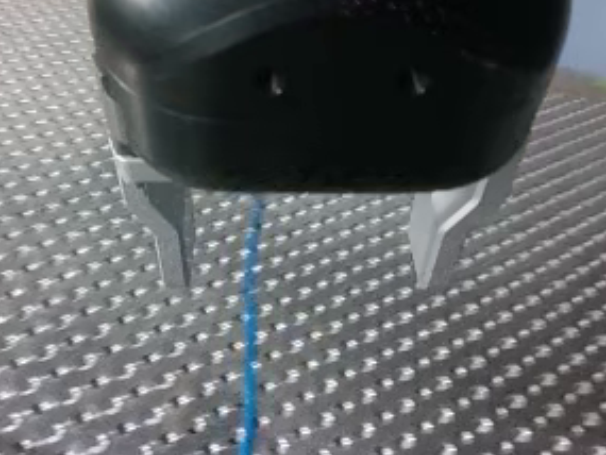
Could you check if the spot at (x=64, y=400) is closer to the camera than 500 millimetres? (yes/no) -> yes
Which is farther from the spot the photo was taken from, the spot at (x=215, y=441) or the spot at (x=337, y=336)? -> the spot at (x=337, y=336)
If I'm looking through this camera, how far away is the spot at (x=502, y=332)? -> 389 millimetres
From where this photo was taken, how far away is the spot at (x=509, y=334)? -> 389 millimetres
Can you tell how far the spot at (x=528, y=364) is from the camera? -> 380 millimetres
